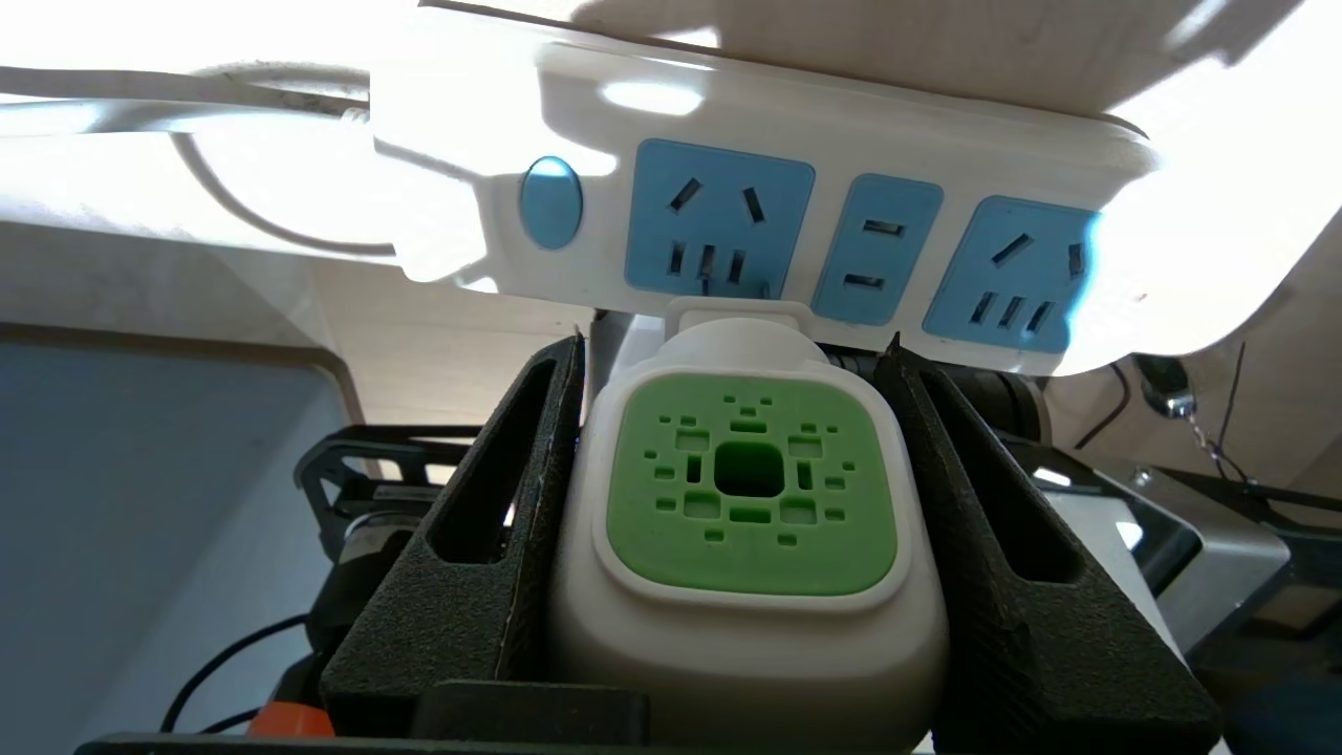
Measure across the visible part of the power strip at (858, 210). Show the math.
Physical size ≈ 15.9 cm
Opposite edges: (375, 136), (1122, 251)
Size in the image = √((1122 − 375)² + (251 − 136)²) = 756 px
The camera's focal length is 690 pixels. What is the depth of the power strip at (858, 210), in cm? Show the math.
Depth = focal length × physical size ÷ size in the image = 690 × 15.9 ÷ 756 = 14.5 cm
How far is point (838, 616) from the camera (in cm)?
7.1
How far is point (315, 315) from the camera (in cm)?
118.2
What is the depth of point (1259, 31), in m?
0.138
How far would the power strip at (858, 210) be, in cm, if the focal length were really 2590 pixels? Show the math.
Depth = focal length × physical size ÷ size in the image = 2590 × 15.9 ÷ 756 = 54.5 cm
